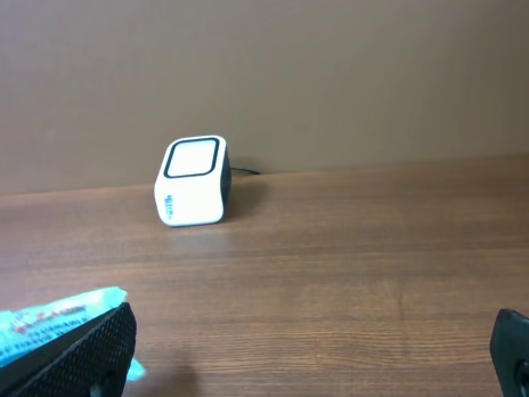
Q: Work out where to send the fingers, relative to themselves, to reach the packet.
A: Left by 7.2 inches, down by 4.0 inches, forward by 3.7 inches
